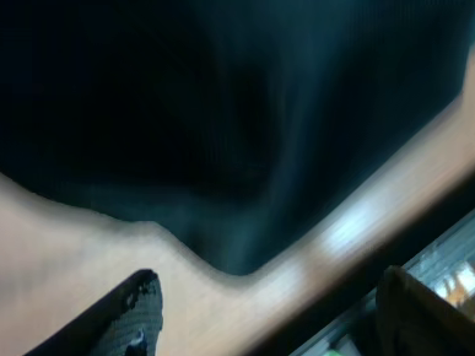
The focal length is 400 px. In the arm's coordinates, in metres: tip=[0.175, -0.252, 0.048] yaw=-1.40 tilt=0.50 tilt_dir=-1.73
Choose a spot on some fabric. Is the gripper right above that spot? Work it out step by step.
Fabric: at (187, 73)
Where the gripper would land: (225, 218)
Gap right in the picture ~ -0.002 m
Gap up in the picture ~ 0.039 m
Picture right, in the arm's axes = (cos(yaw), sin(yaw)) = (cos(-1.40), sin(-1.40)) = (0.170, -0.985)
Picture up, in the arm's axes = (-sin(yaw), cos(yaw)) = (0.985, 0.170)
Move = gap right * picture right + gap up * picture up = -0.002 * (0.170, -0.985) + 0.039 * (0.985, 0.170) = (0.038, 0.009) m
New position = tip + move = (0.175, -0.252) + (0.038, 0.009) = (0.213, -0.243) m
Distance to move = sqrt(0.038**2 + 0.009**2) = 0.039 m
Lined up (within 0.02 m)? 0.039 >= 0.02, so no
